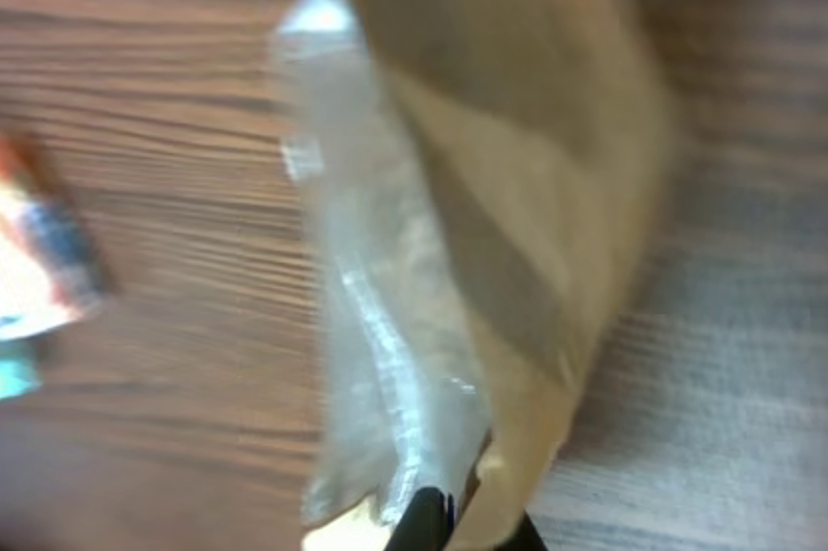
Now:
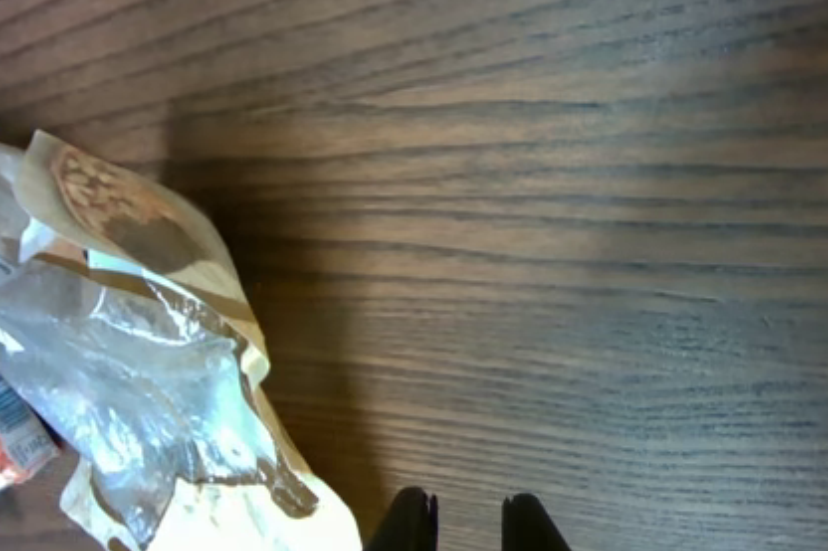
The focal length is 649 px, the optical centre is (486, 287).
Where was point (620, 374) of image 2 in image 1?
[721, 257]
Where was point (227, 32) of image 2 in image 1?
out of view
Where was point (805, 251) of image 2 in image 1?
out of view
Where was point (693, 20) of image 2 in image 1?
out of view
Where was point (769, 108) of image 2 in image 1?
out of view
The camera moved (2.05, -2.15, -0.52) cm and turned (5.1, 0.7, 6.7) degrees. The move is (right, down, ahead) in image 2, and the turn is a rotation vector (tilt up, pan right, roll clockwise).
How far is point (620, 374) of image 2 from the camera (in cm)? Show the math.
Match in image 1: (721, 257)
Lens distortion: small
With the camera's turn undone = (721, 257) rotated by (-5.1, -0.7, -6.7) degrees = (710, 288)
Shift in x = 710 - 620 = 90 px
Pixels from centre = 710 - 486 = 224 px
Depth = (focal length * move right - pixels from centre * move ahead) / shift = (649 * 2.05 - 224 * (-0.52)) / 90 = (1330.45 - (-116.48)) / 90 = 1446.93 / 90 = 16.1 cm
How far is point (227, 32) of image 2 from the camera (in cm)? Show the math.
Match in image 1: out of view, so can't triangulate
Estimated depth ~ 15.8 cm
